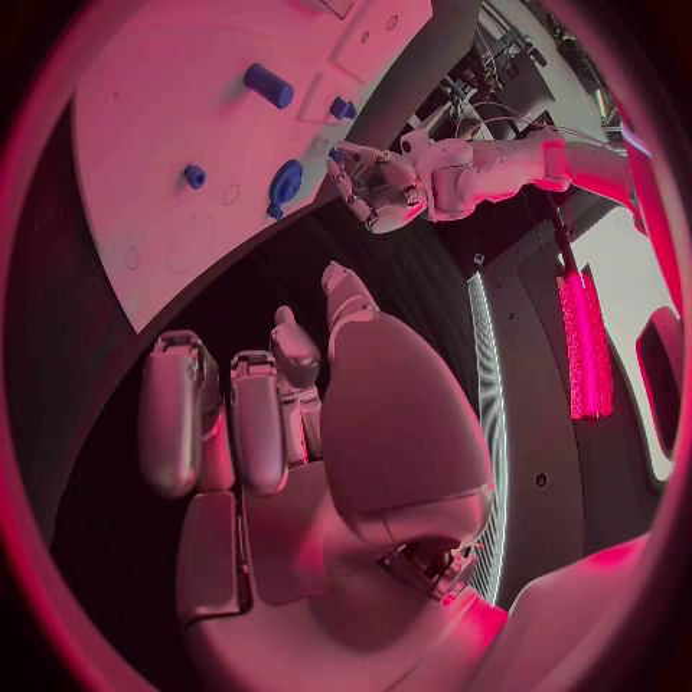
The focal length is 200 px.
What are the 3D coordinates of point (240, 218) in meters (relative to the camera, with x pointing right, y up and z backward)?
(-0.134, 0.136, -0.219)

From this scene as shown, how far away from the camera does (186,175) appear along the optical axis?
96 mm

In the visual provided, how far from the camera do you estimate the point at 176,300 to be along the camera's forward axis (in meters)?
0.20

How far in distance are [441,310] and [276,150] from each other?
5.353 ft

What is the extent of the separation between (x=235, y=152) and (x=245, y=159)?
0.02 m

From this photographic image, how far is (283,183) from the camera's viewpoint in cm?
23.1

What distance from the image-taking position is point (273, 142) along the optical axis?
0.17 metres

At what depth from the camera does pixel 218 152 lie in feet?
0.39

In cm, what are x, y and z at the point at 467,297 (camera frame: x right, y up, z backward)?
(186.7, 55.5, -244.9)

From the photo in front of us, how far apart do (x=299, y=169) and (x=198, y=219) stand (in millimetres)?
155

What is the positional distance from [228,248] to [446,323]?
5.385ft

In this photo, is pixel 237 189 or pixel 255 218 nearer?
pixel 237 189

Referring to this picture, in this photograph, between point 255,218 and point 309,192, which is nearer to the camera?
point 255,218

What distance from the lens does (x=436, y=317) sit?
137.8 cm

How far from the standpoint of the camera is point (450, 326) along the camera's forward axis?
155.6 cm

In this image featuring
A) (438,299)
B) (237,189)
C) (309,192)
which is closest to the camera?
(237,189)

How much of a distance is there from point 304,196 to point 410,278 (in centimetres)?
105.3

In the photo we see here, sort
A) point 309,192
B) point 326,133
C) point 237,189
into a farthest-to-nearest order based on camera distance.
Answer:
point 309,192 → point 326,133 → point 237,189

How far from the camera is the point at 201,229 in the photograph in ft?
0.55

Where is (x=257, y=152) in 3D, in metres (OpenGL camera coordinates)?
(-0.088, 0.166, -0.158)

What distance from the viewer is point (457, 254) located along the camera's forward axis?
247.4 cm

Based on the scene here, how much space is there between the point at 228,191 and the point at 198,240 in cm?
5.6
